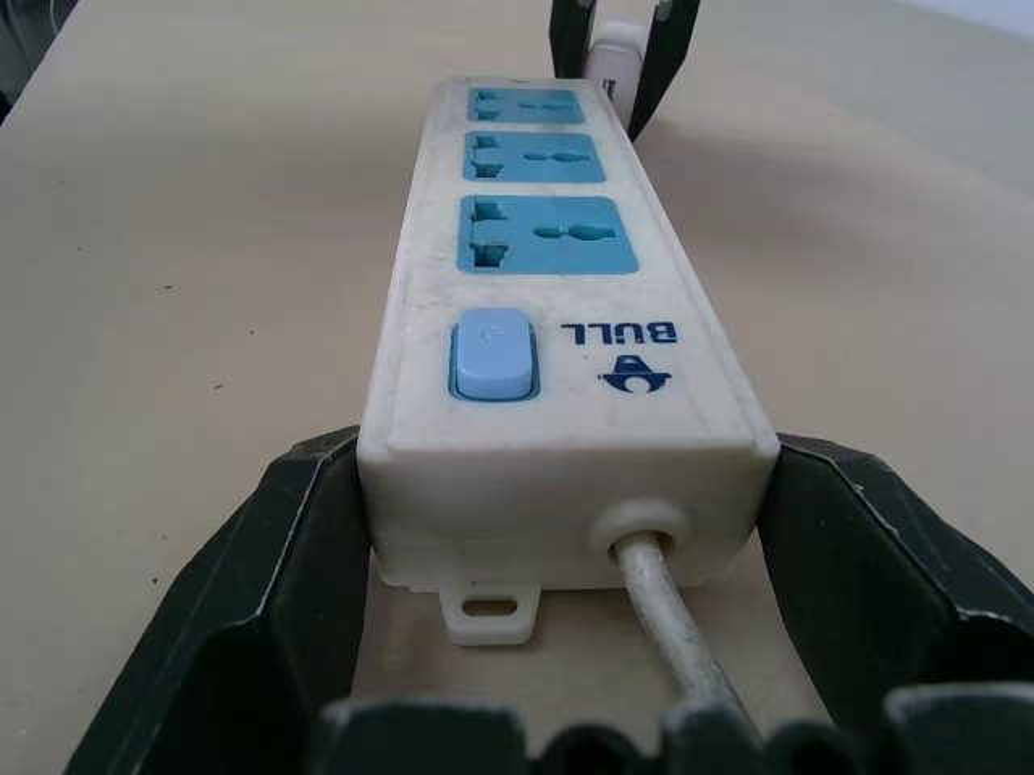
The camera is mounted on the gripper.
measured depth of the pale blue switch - 8.6 centimeters
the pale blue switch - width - 1.0 centimeters
